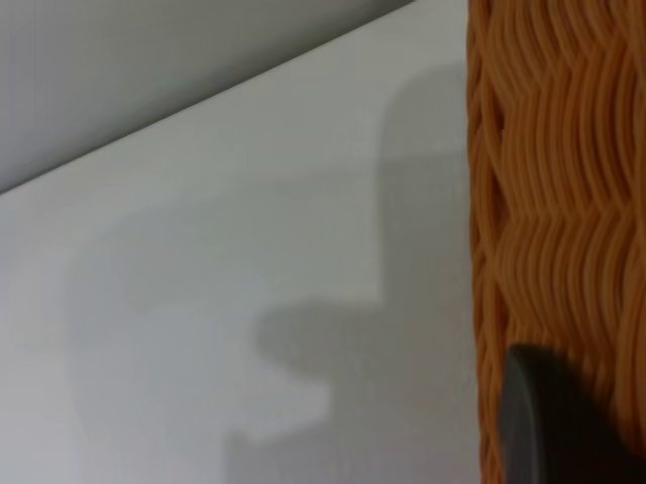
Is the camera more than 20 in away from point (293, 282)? no
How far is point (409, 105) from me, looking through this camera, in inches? around 13.2 in
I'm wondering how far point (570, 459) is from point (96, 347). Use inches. around 10.9 in
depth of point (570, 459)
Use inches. around 3.4 in
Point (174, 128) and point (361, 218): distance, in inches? around 4.6 in
